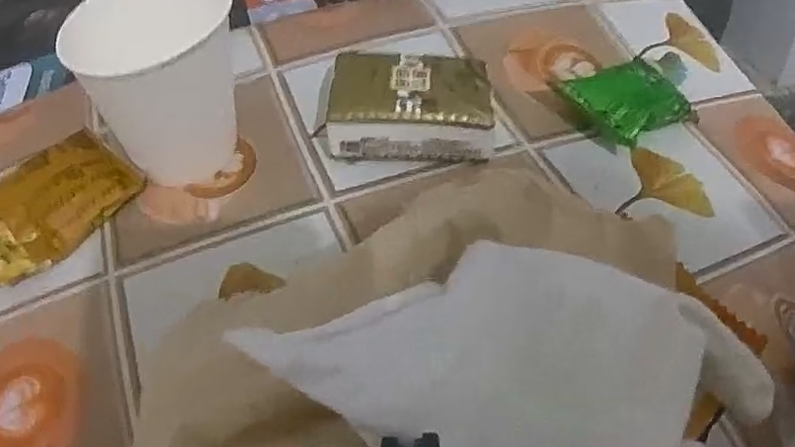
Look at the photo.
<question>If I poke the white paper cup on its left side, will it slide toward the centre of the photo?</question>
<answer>Yes.</answer>
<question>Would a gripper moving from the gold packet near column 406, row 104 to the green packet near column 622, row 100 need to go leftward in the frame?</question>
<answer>No.</answer>
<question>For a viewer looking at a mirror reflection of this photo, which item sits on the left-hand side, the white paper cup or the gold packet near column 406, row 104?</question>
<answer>The gold packet.</answer>
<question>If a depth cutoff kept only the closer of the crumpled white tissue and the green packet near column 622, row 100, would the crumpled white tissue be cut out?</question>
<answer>No.</answer>
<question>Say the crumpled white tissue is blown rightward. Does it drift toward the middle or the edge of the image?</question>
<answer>The edge.</answer>
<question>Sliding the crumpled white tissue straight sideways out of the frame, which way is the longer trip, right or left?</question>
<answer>Left.</answer>
